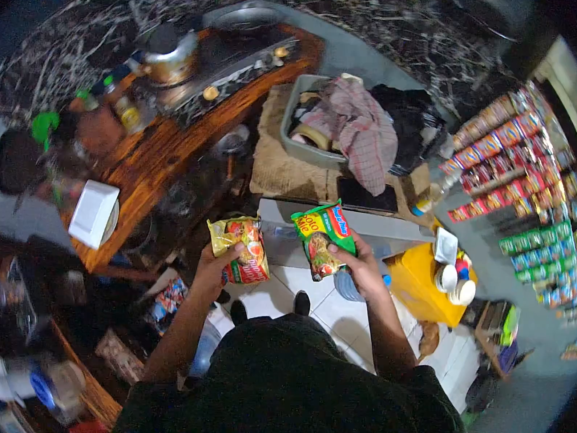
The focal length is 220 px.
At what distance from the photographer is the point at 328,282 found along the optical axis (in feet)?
4.913

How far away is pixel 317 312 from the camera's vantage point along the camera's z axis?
142.8 centimetres

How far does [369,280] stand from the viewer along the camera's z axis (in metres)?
0.367

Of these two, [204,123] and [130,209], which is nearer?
[130,209]

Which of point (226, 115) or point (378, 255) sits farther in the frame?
point (378, 255)

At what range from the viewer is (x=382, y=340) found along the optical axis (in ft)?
1.221

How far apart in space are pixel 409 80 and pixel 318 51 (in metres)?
0.474

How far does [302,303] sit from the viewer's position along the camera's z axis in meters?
1.458

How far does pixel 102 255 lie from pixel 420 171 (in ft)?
3.487

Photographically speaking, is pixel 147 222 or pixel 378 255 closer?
pixel 147 222

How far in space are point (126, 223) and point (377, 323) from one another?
2.481 feet

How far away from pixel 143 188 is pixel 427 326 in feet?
7.028

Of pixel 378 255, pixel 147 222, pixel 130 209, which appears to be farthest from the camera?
pixel 378 255

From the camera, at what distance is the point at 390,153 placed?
1.660 feet

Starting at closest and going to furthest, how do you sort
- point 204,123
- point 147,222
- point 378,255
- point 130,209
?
point 130,209, point 204,123, point 147,222, point 378,255

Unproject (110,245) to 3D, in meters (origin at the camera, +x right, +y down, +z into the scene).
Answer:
(-0.585, 0.092, 0.559)

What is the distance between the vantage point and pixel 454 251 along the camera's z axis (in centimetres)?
114.2

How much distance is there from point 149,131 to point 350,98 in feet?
2.317

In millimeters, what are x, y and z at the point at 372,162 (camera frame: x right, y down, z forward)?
(182, -117, 450)

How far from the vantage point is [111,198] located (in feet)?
1.718

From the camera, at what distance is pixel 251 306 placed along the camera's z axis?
4.474ft

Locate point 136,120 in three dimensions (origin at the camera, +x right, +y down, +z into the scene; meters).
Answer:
(-0.594, -0.389, 0.677)

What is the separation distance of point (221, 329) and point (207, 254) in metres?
1.233
